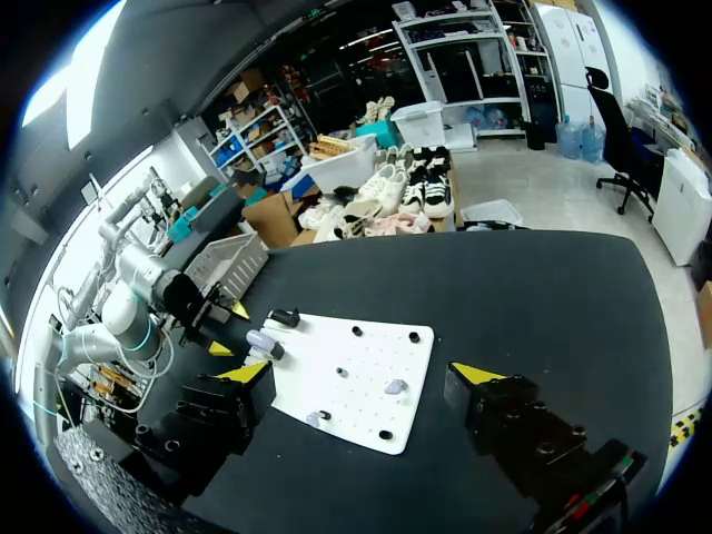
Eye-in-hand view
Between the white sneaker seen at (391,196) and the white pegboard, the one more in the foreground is the white pegboard.
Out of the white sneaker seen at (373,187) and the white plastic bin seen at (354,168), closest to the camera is the white sneaker.
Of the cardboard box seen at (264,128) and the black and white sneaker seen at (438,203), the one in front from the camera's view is the black and white sneaker.
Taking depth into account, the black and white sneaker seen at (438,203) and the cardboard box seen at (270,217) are 1.274 m apart.
